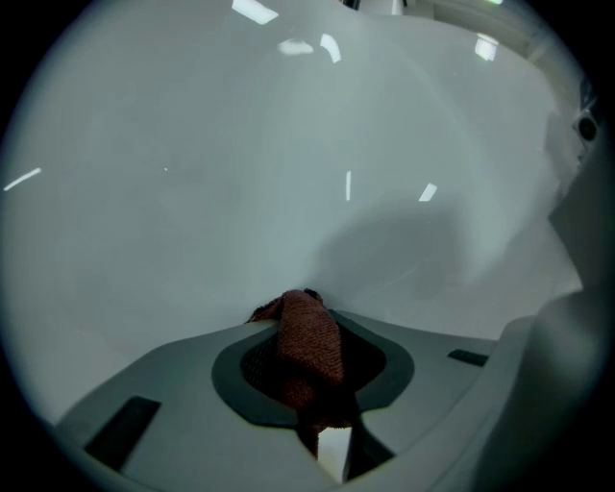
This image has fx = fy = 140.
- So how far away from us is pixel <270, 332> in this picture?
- 7.1 centimetres
